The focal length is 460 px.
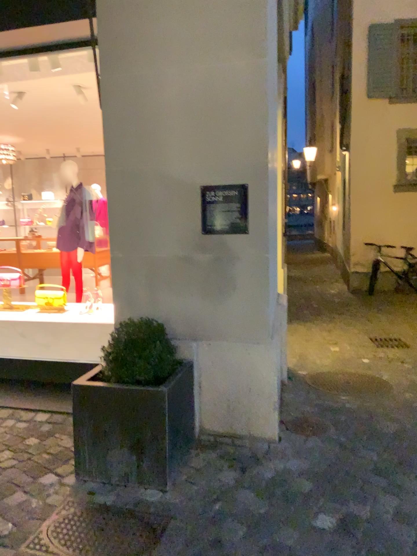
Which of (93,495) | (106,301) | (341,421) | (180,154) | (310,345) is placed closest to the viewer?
(93,495)

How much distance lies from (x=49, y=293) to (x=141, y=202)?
1857mm

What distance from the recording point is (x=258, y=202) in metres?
2.58

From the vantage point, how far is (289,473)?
2.36 meters

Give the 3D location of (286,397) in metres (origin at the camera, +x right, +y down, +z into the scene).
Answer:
(0.58, 0.93, 3.40)

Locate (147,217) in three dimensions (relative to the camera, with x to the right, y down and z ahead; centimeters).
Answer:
(-36, -33, 277)

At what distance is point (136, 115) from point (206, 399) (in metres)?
1.74

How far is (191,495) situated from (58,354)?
80.4 inches

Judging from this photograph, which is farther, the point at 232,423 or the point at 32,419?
the point at 32,419

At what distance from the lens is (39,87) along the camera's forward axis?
4340mm

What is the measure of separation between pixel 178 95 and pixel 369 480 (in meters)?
2.28

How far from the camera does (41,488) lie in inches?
88.0

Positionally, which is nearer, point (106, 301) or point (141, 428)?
point (141, 428)

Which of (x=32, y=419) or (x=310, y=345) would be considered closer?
(x=32, y=419)

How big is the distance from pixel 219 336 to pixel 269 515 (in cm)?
101

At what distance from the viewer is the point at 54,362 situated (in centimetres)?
375

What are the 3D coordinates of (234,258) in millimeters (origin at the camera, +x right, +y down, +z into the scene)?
(156, -78, 2666)

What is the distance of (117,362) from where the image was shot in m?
2.39

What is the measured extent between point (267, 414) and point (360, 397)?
1054 millimetres

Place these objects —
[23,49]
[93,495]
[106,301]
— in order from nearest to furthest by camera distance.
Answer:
[93,495] < [23,49] < [106,301]

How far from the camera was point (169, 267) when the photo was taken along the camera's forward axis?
9.10 feet

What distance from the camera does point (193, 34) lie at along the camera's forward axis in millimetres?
2541

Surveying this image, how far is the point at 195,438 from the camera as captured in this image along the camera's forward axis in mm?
2695
